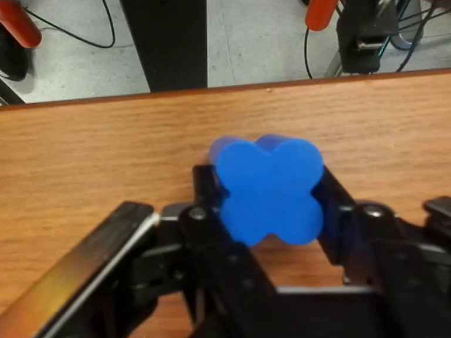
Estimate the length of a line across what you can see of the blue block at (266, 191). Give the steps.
Physical size: about 3.8 cm
Endpoints: (265, 135), (268, 234)
Apparent size = sqrt((268 - 265)^2 + (234 - 135)^2) = 99 px
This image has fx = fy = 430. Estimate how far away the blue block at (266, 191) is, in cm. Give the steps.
Distance from the camera = focal length * physical size / apparent size = 430 * 3.8 / 99 = 16.5 cm
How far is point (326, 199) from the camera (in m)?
0.15
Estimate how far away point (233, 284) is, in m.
0.09
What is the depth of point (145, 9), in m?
0.29
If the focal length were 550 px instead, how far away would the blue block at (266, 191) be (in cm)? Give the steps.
Distance from the camera = focal length * physical size / apparent size = 550 * 3.8 / 99 = 21.1 cm
